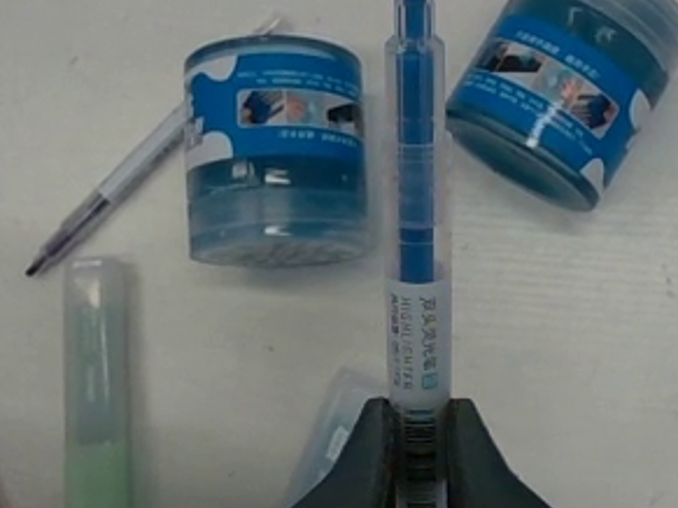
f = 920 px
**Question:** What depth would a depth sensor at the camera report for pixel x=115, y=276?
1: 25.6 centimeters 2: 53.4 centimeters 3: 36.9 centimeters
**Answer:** 3

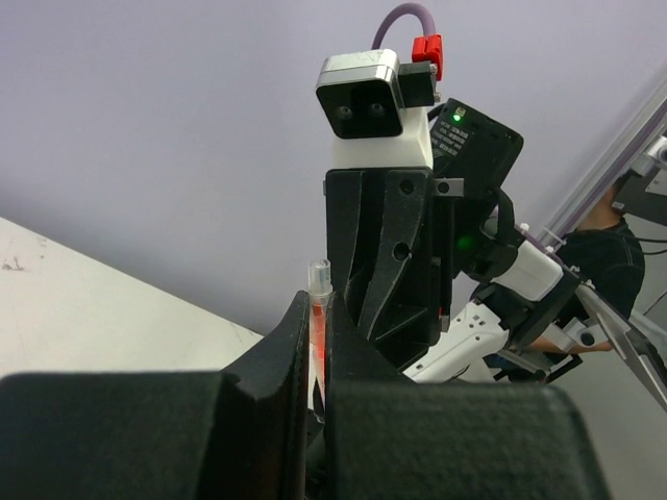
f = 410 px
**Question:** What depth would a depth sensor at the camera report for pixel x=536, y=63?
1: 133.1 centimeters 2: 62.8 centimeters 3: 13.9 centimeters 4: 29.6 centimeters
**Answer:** 2

